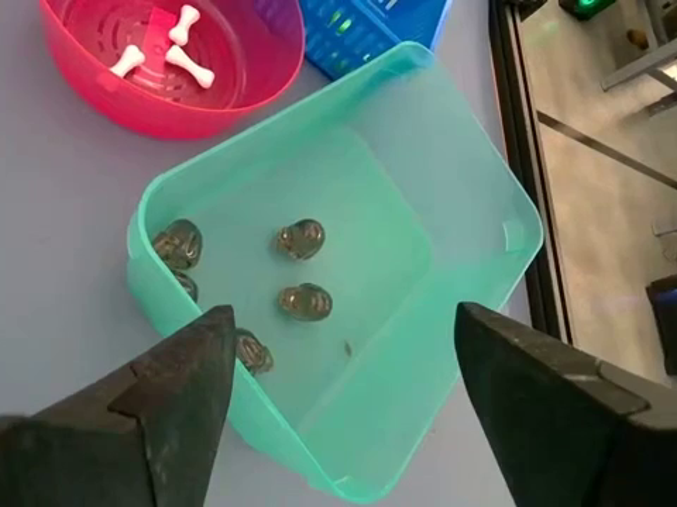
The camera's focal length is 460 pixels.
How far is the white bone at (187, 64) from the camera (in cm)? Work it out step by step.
Real size ≈ 2.5 cm
Endpoints: (168, 50), (211, 82)
Size in the image = sqrt((211 - 168)^2 + (82 - 50)^2) = 54 px
Distance = focal length * real size / size in the image = 460 * 2.5 / 54 = 21.3 cm
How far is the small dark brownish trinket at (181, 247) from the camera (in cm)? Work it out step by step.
Real size ≈ 1.8 cm
Endpoints: (167, 228), (195, 264)
Size in the image = sqrt((195 - 167)^2 + (264 - 228)^2) = 46 px
Distance = focal length * real size / size in the image = 460 * 1.8 / 46 = 18.0 cm
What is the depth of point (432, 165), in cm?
26.4
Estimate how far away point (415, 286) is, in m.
0.274
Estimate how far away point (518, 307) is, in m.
0.323
